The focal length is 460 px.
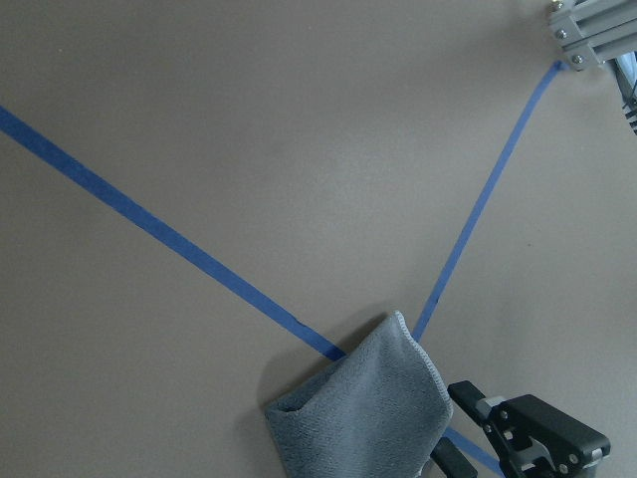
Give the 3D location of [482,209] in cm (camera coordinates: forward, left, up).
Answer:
(40.2, -14.2, 2.7)

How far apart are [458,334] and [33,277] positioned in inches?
12.19

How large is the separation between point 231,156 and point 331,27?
0.122 meters

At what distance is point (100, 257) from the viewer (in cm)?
25.5

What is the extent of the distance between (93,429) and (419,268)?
0.812ft

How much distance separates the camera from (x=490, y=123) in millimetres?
406

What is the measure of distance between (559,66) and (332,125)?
10.82 inches

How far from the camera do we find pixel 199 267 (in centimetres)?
28.1

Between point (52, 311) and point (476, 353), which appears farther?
point (476, 353)

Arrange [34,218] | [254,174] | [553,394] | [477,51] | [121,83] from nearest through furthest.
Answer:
1. [34,218]
2. [121,83]
3. [254,174]
4. [477,51]
5. [553,394]

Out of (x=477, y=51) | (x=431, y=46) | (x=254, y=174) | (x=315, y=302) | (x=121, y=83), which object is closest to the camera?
(x=121, y=83)

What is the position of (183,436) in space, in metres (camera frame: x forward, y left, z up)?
(0.277, 0.081, -0.117)

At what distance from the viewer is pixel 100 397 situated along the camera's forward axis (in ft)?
0.836

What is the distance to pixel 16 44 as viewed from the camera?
235 mm

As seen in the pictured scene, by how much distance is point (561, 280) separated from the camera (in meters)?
0.456

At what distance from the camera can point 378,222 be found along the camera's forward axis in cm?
34.7

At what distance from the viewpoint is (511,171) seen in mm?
419

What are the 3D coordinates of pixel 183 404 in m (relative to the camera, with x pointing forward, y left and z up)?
(0.277, 0.081, -0.098)

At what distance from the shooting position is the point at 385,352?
333 mm

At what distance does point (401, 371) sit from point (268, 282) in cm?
12.1

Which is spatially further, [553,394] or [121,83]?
[553,394]

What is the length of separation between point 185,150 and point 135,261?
0.071 m
